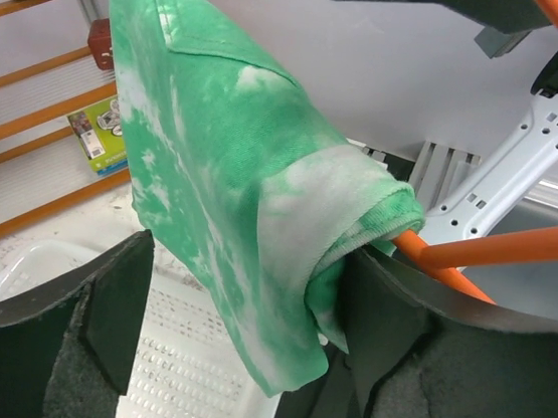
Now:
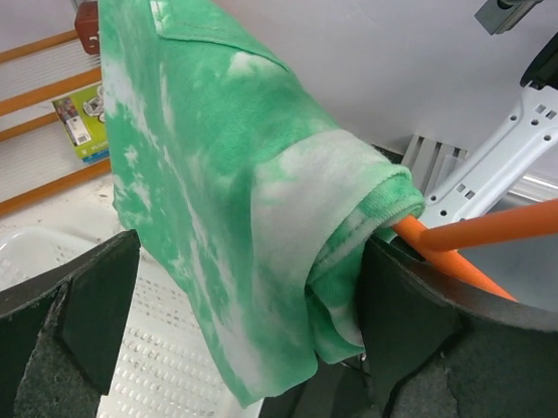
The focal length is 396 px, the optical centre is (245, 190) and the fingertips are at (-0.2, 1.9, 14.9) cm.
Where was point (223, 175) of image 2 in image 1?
[233, 187]
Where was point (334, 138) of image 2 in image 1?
[338, 153]
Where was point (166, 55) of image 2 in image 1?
[176, 68]
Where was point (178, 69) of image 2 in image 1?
[188, 82]
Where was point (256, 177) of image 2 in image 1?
[264, 190]
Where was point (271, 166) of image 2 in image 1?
[278, 180]
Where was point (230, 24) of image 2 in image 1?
[238, 36]
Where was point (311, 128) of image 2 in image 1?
[316, 144]
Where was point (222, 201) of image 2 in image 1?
[232, 212]
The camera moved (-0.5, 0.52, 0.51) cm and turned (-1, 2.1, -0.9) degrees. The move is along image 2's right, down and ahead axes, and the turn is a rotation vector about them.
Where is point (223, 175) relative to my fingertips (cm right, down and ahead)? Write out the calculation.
In image 1: (233, 187)
Lens distortion: small
Corrected for the turn = (233, 187) rotated by (1, -2.1, 0.9) degrees = (219, 180)
Shift in y = 180 - 175 = 5 px, too small to triangulate
Depth by eye ~ 14.3 cm
Right of the camera = (x - centre x) * depth / focal length = (223 - 245) * 14.3 / 396 = -0.8 cm
Down from the camera = (y - centre y) * depth / focal length = (175 - 190) * 14.3 / 396 = -0.5 cm
Offset = (right, down, depth) - fingertips = (-0.8, -0.5, 14.3) - (-0.2, 1.9, 14.9) = (-0.6, -2.4, -0.6) cm
Between the fingers? no
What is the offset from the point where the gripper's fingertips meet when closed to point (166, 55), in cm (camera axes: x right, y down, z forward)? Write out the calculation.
In image 1: (176, 68)
Lens distortion: small
Corrected for the turn = (176, 68) rotated by (1, -2.1, 0.9) degrees = (163, 58)
Shift in x = 163 - 166 = -3 px, too small to triangulate
Depth by eye ~ 16.9 cm
Right of the camera = (x - centre x) * depth / focal length = (166 - 245) * 16.9 / 396 = -3.4 cm
Down from the camera = (y - centre y) * depth / focal length = (55 - 190) * 16.9 / 396 = -5.8 cm
Offset = (right, down, depth) - fingertips = (-3.4, -5.8, 16.9) - (-0.2, 1.9, 14.9) = (-3.2, -7.7, 2.0) cm
Between the fingers? no
